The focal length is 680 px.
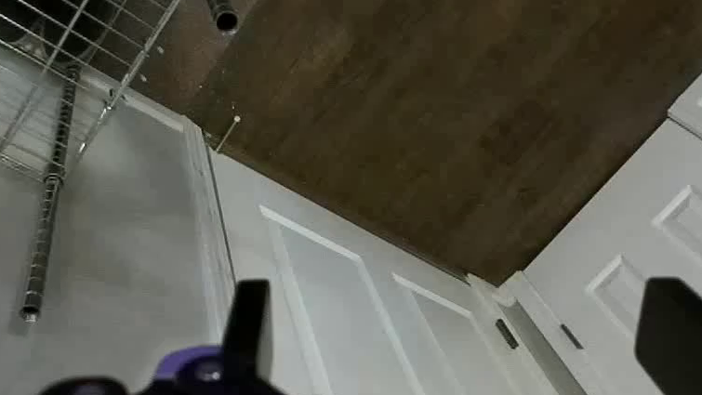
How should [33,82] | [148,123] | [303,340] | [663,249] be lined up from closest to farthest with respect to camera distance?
[303,340] → [33,82] → [148,123] → [663,249]

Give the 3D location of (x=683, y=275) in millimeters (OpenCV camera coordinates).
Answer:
(823, 195, 1705)

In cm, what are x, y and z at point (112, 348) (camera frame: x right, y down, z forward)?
(-29.2, 18.5, 81.6)

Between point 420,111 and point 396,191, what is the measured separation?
23.5cm

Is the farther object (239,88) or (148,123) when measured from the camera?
(239,88)

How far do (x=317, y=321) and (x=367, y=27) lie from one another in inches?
29.23

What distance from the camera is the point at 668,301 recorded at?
148 mm

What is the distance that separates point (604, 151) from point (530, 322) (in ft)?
1.760

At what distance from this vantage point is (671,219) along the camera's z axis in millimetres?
1805

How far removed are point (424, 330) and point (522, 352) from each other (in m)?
0.426

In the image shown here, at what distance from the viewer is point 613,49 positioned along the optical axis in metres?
1.820

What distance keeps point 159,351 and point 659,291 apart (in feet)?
2.614

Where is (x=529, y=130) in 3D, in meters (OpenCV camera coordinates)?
(0.483, -0.179, 1.884)

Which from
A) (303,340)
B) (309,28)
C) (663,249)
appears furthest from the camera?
(663,249)

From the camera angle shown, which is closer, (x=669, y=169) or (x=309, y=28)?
(x=309, y=28)

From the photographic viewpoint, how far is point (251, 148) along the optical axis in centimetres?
169.8

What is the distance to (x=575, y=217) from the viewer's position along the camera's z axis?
2067mm

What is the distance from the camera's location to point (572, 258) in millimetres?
2001

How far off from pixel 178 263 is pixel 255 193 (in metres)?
0.486

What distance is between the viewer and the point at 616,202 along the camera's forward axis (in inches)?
77.32

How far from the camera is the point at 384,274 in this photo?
1.648m

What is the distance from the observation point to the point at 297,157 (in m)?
1.746
